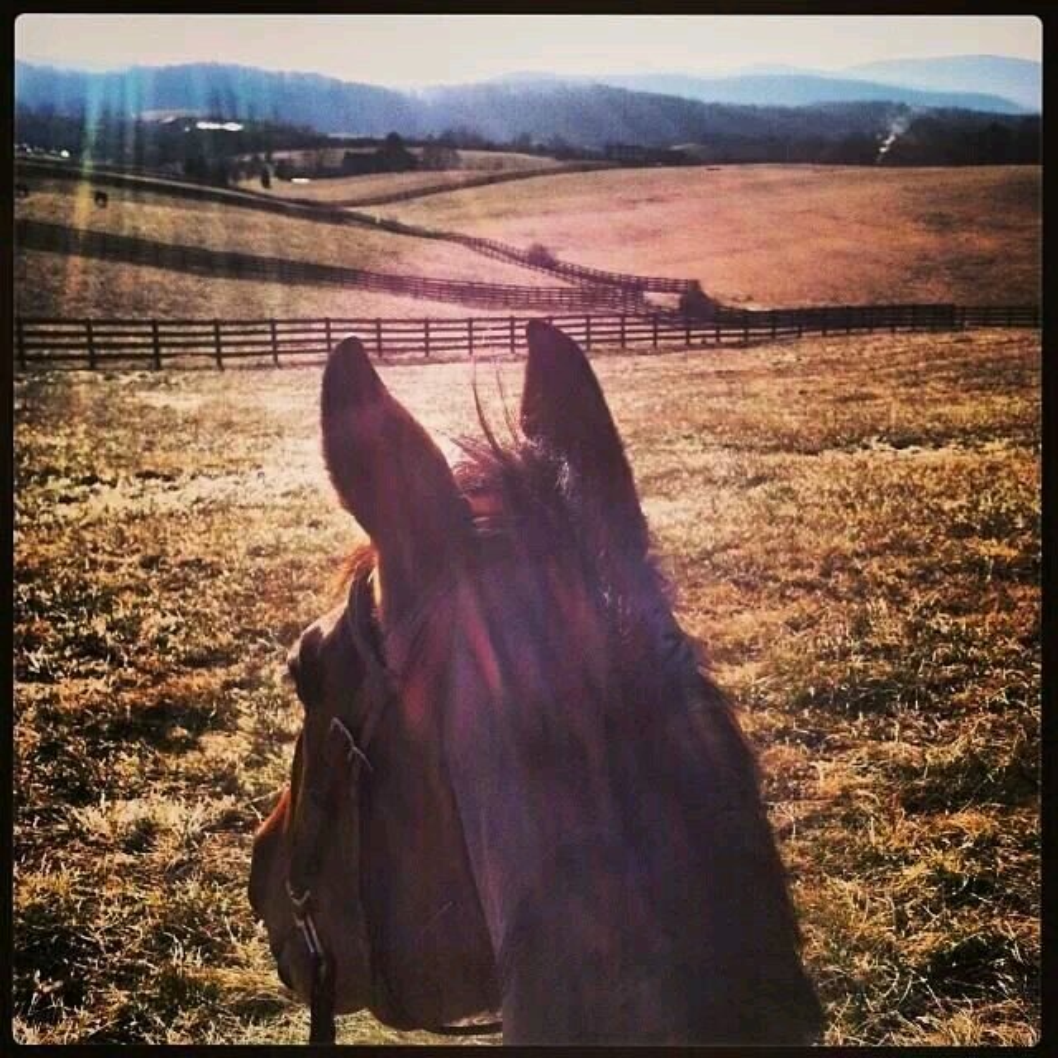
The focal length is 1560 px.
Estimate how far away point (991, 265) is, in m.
1.96
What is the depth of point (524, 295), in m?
1.95
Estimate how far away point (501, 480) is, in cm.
144.9
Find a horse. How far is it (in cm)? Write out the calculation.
Position in the image: (516, 752)
Edge pixels: (357, 341), (595, 1040)
Span in pixels = sqrt((595 - 357)^2 + (1040 - 341)^2) = 738 px
Physical span ≈ 68.0 cm
Depth = focal length * physical span / span in pixels = 1560 * 68.0 / 738 = 143.7 cm
